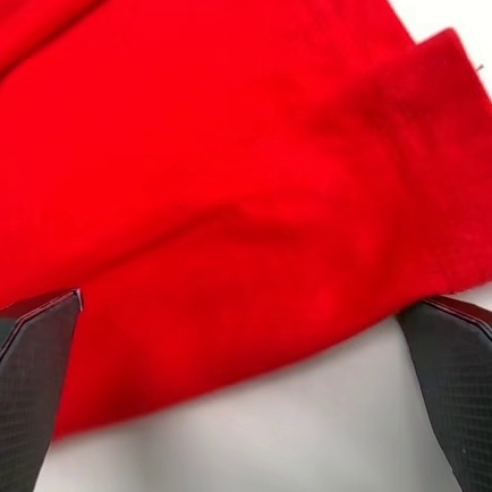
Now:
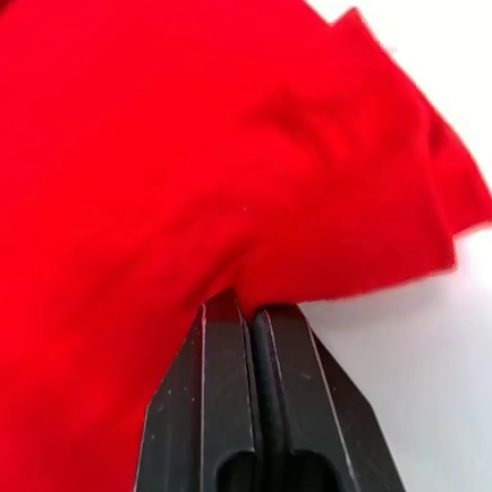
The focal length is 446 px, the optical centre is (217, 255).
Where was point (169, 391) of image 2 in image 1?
on the gripper
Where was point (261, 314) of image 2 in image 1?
on the gripper
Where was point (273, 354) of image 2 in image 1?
on the gripper
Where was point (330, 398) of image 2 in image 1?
on the gripper
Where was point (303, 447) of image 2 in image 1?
on the gripper
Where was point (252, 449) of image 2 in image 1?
on the gripper
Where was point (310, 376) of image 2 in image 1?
on the gripper
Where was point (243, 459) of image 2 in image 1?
on the gripper
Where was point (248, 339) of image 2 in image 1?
on the gripper
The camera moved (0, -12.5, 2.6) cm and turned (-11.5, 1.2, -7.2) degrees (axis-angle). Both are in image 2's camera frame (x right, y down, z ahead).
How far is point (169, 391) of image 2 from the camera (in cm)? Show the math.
Same point in image 1: it moves with the camera, so can't triangulate
Estimated depth ≈ 6.3 cm
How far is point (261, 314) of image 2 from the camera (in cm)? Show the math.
Same point in image 1: it moves with the camera, so can't triangulate
Estimated depth ≈ 7.4 cm
